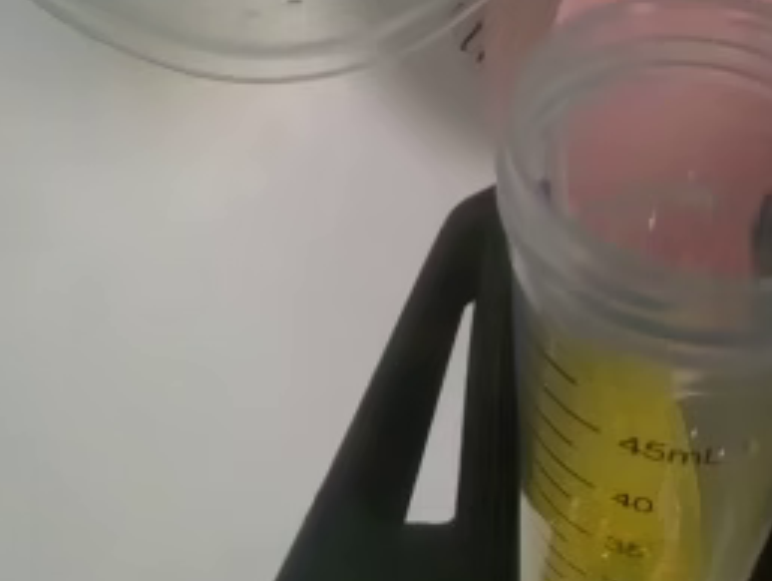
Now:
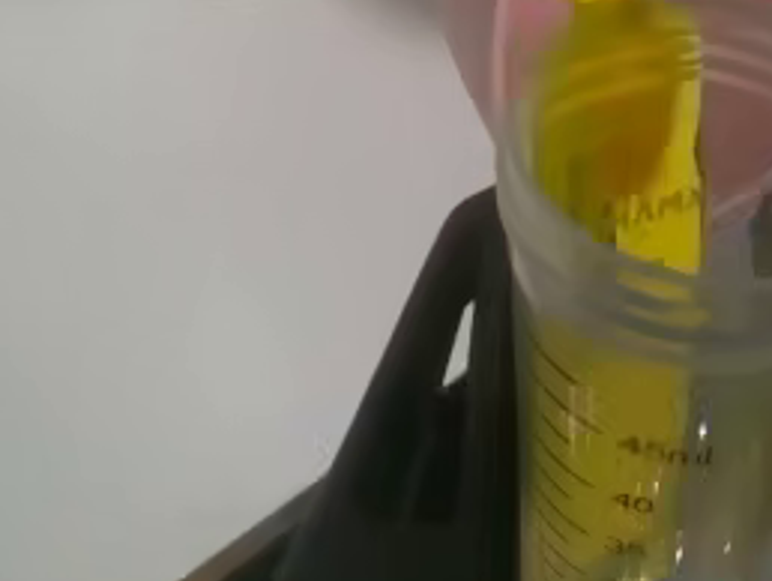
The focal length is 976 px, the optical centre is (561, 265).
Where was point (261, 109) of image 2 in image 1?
[335, 244]
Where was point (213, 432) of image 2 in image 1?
hidden
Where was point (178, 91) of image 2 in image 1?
[254, 228]
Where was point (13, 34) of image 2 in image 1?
[100, 179]
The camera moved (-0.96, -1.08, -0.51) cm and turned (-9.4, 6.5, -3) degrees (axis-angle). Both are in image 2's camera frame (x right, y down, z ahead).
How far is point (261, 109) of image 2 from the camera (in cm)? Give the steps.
Match in image 1: (335, 244)
Lens distortion: small
Without the rotation = (335, 244) rotated by (9.4, -6.5, 3) degrees = (215, 63)
Shift in x = 215 - 261 = -46 px
Pixels from centre = 215 - 561 = -346 px
Depth = (focal length × move right - pixels from centre × move ahead) / shift = (976 × (-0.96) - (-346) × (-0.51)) / (-46) = (-936.96 - 176.46) / (-46) = -1113.42 / (-46) = 24.2 cm
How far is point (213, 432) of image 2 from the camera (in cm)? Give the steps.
Match in image 1: hidden, so can't triangulate
Depth by eye ≈ 31.5 cm
